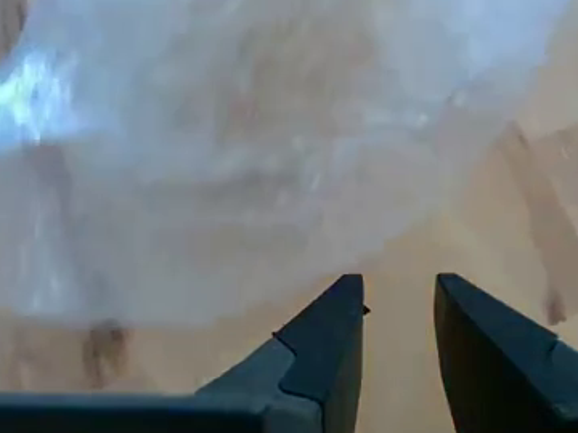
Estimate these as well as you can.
In this image, the depth of pixel (288,61) is roughly 236 millimetres.
The photo places pixel (577,294) at a depth of 182 millimetres.
From where the picture was taken, pixel (243,111) is about 226 millimetres away.
In camera coordinates, pixel (400,36) has a depth of 241 millimetres.
The range from the camera to pixel (73,342) is 187 millimetres.
The distance between the lens and pixel (233,347) is 183 millimetres.
